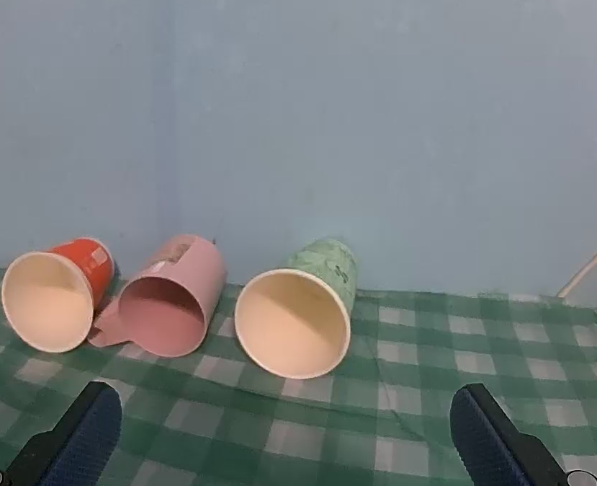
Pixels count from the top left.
From the viewpoint of this photo, pixel <522, 295> is 43.5 cm away.
The camera sees pixel <4, 151> at a depth of 41.1 cm.
In this image, the depth of pixel <533, 285> is roughly 43.1 cm.
